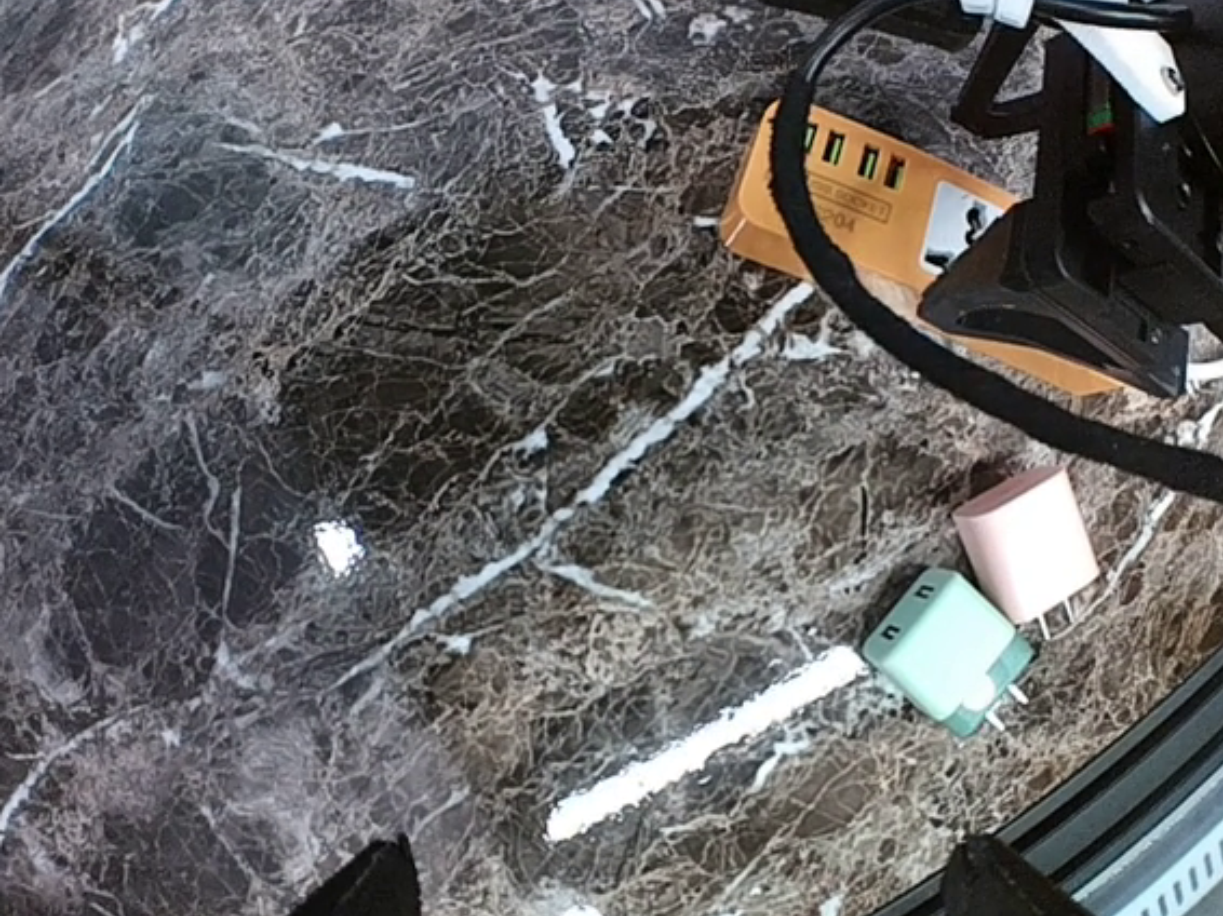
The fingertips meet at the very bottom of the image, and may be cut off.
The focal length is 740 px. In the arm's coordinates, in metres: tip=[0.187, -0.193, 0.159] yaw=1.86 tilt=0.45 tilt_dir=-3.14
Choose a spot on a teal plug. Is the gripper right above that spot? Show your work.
Teal plug: at (943, 642)
Spot straight below the gripper: (627, 661)
Offset right in the image ~ 0.100 m
Offset up in the image ~ 0.006 m
Image right, in the arm's axes = (cos(yaw), sin(yaw)) = (cos(1.86), sin(1.86)) = (-0.285, 0.958)
Image up, in the arm's axes = (-sin(yaw), cos(yaw)) = (-0.958, -0.285)
Move = offset right * image right + offset up * image up = 0.100 * (-0.285, 0.958) + 0.006 * (-0.958, -0.285) = (-0.034, 0.094) m
Goal = tip + move = (0.187, -0.193) + (-0.034, 0.094) = (0.153, -0.099) m
Length of the move = sqrt((-0.034)**2 + 0.094**2) = 0.100 m
Lined up (within 0.02 m)? 0.100 >= 0.02, so no
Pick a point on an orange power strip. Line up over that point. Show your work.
Orange power strip: at (895, 208)
Spot straight below the gripper: (627, 661)
Offset right in the image ~ 0.086 m
Offset up in the image ~ 0.145 m
Image right, in the arm's axes = (cos(yaw), sin(yaw)) = (cos(1.86), sin(1.86)) = (-0.285, 0.958)
Image up, in the arm's axes = (-sin(yaw), cos(yaw)) = (-0.958, -0.285)
Move = offset right * image right + offset up * image up = 0.086 * (-0.285, 0.958) + 0.145 * (-0.958, -0.285) = (-0.163, 0.041) m
Goal = tip + move = (0.187, -0.193) + (-0.163, 0.041) = (0.024, -0.152) m
Length of the move = sqrt((-0.163)**2 + 0.041**2) = 0.168 m
Lined up before the move (within 0.02 m)? 0.168 >= 0.02, so no
